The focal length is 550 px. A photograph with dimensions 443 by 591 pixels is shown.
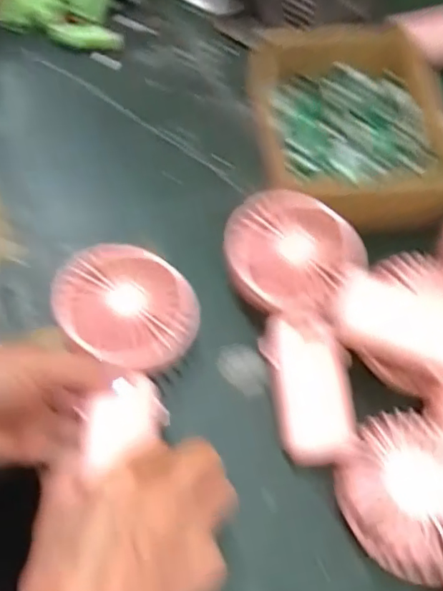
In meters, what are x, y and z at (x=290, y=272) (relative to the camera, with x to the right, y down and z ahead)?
(0.048, -0.015, 0.395)

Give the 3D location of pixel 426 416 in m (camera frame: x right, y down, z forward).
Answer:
(0.130, 0.078, 0.354)

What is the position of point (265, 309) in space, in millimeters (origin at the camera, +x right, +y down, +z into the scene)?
(31, 11, 394)

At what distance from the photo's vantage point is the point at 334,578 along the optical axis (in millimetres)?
340

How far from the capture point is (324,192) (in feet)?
1.467

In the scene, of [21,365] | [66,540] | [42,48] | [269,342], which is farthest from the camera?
[42,48]

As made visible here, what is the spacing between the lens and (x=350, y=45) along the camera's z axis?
507 millimetres

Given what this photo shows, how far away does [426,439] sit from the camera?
13.65 inches

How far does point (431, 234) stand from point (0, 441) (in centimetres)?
34.4

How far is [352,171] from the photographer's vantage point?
453mm

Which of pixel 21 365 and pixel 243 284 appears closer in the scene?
pixel 21 365

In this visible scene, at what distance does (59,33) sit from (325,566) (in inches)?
19.96

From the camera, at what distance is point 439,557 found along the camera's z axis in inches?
12.31

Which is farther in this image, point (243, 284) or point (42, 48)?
point (42, 48)

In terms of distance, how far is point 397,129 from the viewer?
48.3 cm

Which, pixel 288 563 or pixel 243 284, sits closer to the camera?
pixel 288 563

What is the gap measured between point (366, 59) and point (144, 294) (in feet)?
1.018

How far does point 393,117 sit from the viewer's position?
494mm

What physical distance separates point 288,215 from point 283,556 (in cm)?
23.8

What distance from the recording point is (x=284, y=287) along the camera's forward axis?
39.1 cm

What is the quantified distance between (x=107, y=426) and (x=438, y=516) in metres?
0.203

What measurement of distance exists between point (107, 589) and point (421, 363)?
0.759 ft

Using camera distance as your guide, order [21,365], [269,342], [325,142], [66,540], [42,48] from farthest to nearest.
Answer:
1. [42,48]
2. [325,142]
3. [269,342]
4. [21,365]
5. [66,540]
